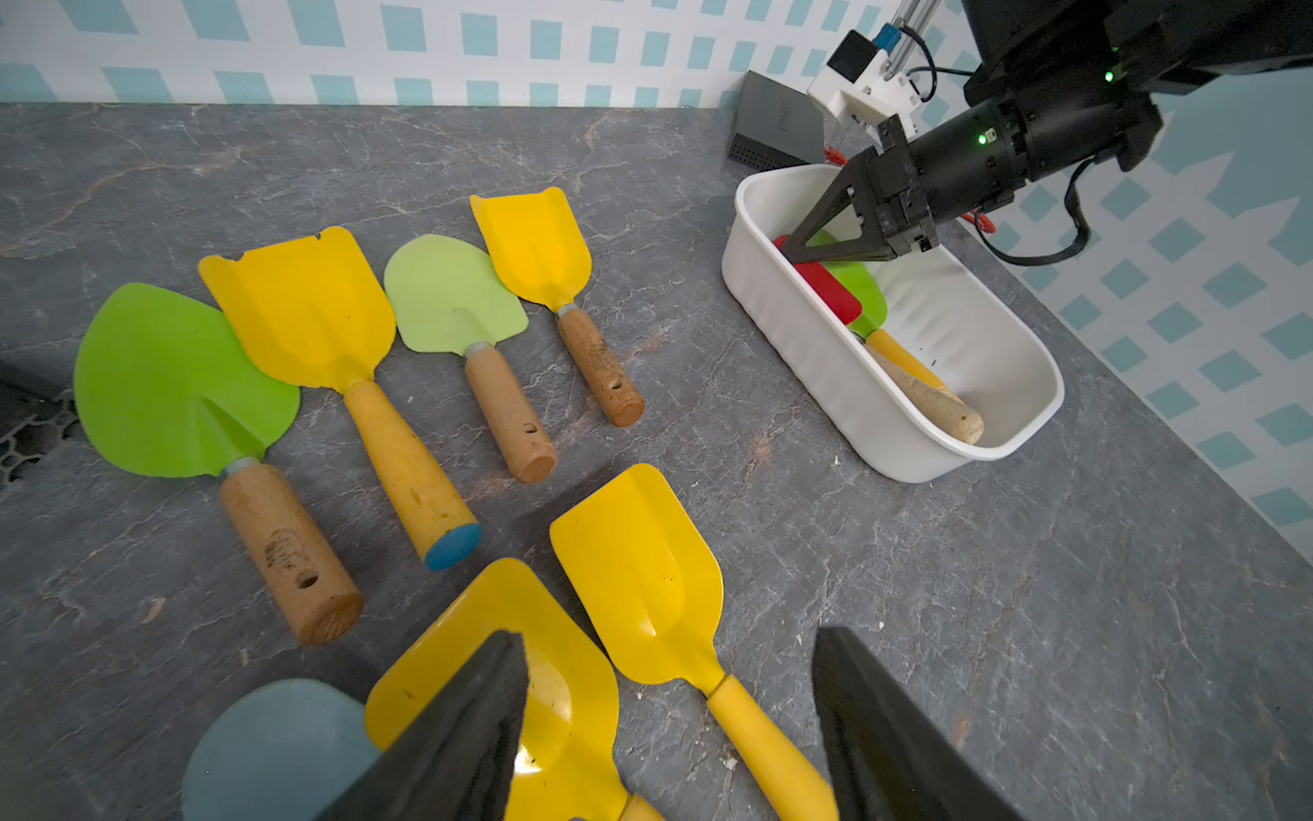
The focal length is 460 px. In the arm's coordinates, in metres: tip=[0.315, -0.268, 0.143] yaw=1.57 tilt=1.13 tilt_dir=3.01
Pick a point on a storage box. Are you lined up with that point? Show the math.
Storage box: pixel (950, 320)
Going straight down, the gripper lands at: (587, 711)
Offset right in the picture ≈ 0.275 m
Offset up in the picture ≈ 0.259 m
Picture right, in the arm's axes = (cos(yaw), sin(yaw)) = (cos(1.57), sin(1.57)) = (0.001, 1.000)
Picture up, in the arm's axes = (-sin(yaw), cos(yaw)) = (-1.000, 0.001)
Move = offset right × picture right + offset up × picture up = 0.275 × (0.001, 1.000) + 0.259 × (-1.000, 0.001) = (-0.259, 0.275) m
Goal = tip + move = (0.315, -0.268) + (-0.259, 0.275) = (0.056, 0.007) m
Distance to move = √((-0.259)² + 0.275²) = 0.378 m
Lined up (within 0.02 m)? 0.378 ≥ 0.02, so no
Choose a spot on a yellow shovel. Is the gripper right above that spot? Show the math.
Yellow shovel: pixel (303, 300)
Going straight down, the gripper lands at: (587, 711)
Offset right in the picture ≈ -0.174 m
Offset up in the picture ≈ 0.175 m
Picture right, in the arm's axes = (cos(yaw), sin(yaw)) = (cos(1.57), sin(1.57)) = (0.001, 1.000)
Picture up, in the arm's axes = (-sin(yaw), cos(yaw)) = (-1.000, 0.001)
Move = offset right × picture right + offset up × picture up = -0.174 × (0.001, 1.000) + 0.175 × (-1.000, 0.001) = (-0.175, -0.174) m
Goal = tip + move = (0.315, -0.268) + (-0.175, -0.174) = (0.140, -0.442) m
Distance to move = √((-0.175)² + (-0.174)²) = 0.247 m
Lined up (within 0.02 m)? 0.247 ≥ 0.02, so no
